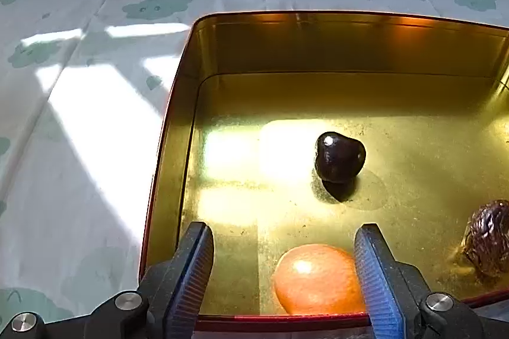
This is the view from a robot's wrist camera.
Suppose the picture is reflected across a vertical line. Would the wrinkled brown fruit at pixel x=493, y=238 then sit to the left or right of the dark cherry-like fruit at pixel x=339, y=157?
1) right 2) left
2
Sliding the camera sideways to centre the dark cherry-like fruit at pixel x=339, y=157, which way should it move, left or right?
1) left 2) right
2
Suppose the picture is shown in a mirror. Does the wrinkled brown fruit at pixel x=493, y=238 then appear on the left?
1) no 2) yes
2
